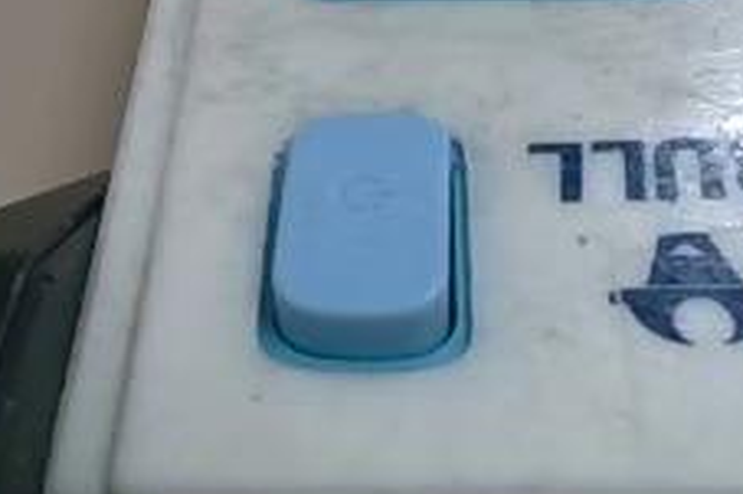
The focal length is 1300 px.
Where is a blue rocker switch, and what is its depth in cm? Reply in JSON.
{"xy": [361, 233], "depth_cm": 7.9}
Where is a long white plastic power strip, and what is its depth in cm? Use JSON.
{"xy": [603, 430], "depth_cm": 7.3}
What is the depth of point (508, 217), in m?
0.084
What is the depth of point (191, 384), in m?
0.075
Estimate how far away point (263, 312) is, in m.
0.079
